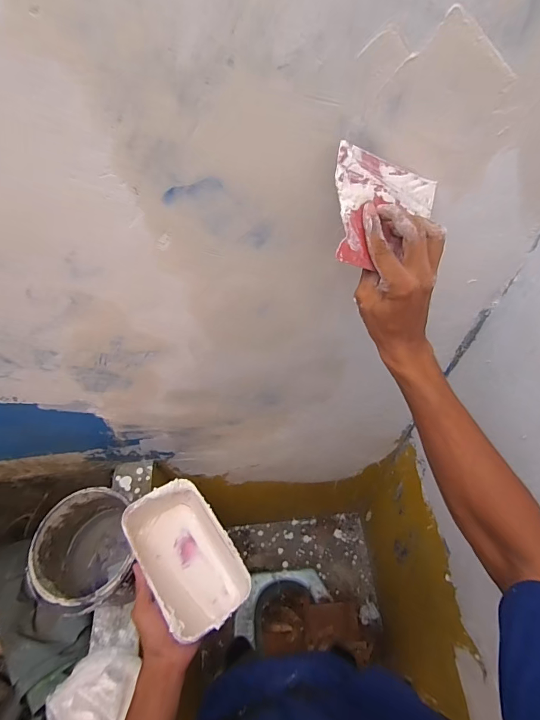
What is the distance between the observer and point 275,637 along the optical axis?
139.1 centimetres

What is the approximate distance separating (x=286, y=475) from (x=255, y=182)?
2.876ft

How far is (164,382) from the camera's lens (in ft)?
2.209

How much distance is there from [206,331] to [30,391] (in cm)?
32.9

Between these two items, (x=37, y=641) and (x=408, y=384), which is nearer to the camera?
(x=408, y=384)

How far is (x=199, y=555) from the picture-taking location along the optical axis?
1.876ft

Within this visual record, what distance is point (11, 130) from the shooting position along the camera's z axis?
343 millimetres

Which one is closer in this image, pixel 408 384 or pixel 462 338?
pixel 408 384

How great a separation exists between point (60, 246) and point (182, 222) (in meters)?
0.142

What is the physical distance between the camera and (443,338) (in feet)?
2.102

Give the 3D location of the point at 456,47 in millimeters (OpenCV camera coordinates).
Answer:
(150, -252, 311)

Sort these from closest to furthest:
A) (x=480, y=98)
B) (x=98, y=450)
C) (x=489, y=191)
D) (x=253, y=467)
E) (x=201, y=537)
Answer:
(x=480, y=98) → (x=489, y=191) → (x=201, y=537) → (x=98, y=450) → (x=253, y=467)

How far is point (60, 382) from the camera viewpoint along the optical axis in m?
0.631

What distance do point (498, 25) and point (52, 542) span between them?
0.936 m

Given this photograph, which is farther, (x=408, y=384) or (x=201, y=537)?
(x=201, y=537)

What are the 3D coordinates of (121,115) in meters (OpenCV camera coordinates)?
(-0.126, -0.209, 0.329)

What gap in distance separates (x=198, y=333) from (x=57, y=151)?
0.289 m

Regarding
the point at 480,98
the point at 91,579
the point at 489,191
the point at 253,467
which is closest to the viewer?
the point at 480,98

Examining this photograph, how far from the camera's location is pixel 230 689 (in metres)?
0.570

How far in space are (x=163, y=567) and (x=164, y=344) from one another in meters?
0.324

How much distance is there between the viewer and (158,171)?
0.373 metres

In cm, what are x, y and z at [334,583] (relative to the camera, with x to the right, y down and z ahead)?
(24.1, 83.2, 144.0)

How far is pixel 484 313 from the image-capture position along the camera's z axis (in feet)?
1.947
